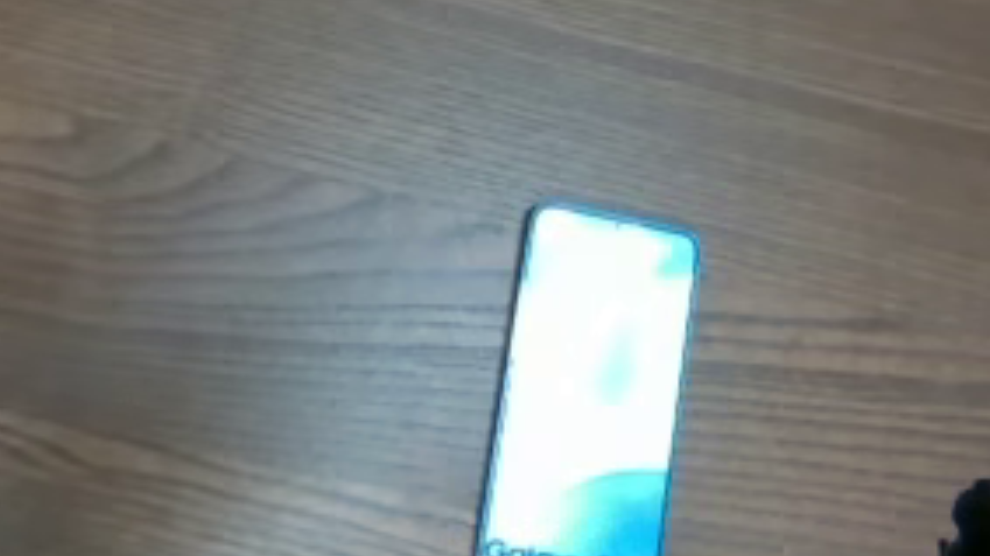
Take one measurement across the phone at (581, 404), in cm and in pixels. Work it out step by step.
Real size ≈ 7.4 cm
Endpoints: (502, 393), (675, 419)
Apparent size = √((675 − 502)² + (419 − 393)²) = 175 px
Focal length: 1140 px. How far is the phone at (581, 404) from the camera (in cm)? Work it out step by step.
Depth = focal length × real size / apparent size = 1140 × 7.4 / 175 = 48.2 cm
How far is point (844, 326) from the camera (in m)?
0.502
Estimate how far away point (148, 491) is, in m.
0.453
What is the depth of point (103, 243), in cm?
46.9
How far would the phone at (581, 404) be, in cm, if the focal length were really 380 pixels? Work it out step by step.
Depth = focal length × real size / apparent size = 380 × 7.4 / 175 = 16.1 cm
